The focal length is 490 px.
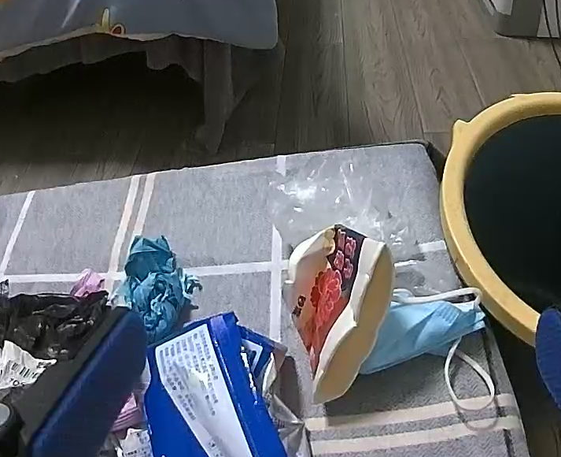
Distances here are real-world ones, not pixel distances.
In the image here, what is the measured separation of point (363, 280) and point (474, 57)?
797mm

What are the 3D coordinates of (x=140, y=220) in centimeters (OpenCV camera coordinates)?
(-11.8, -0.5, 39.7)

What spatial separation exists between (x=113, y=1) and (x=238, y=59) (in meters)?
0.242

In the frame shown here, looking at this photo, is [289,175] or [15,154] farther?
[15,154]

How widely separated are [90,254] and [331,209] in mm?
205

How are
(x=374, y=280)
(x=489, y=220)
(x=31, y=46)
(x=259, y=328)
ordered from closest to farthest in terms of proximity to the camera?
(x=374, y=280)
(x=259, y=328)
(x=489, y=220)
(x=31, y=46)

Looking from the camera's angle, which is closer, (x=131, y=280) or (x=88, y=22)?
(x=131, y=280)

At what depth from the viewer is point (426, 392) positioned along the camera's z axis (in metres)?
0.273

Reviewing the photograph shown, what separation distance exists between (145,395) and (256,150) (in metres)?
0.562

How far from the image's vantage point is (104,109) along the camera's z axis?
2.943 ft

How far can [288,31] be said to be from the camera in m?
0.997

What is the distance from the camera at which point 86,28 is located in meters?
0.649

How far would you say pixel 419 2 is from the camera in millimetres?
1033

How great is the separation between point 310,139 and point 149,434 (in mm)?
601

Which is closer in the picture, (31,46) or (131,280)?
(131,280)

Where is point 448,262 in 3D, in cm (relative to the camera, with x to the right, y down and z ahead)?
(11.6, 2.5, 32.2)

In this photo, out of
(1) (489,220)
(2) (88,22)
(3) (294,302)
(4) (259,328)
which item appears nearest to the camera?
(3) (294,302)

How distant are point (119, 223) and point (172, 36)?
0.412 metres

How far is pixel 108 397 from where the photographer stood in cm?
9.2

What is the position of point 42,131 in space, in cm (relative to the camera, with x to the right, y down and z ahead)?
(-49.2, -18.2, 88.8)

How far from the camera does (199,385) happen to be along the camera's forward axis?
0.241 m

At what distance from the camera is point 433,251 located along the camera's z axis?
1.085 feet

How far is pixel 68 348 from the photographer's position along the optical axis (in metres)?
0.256
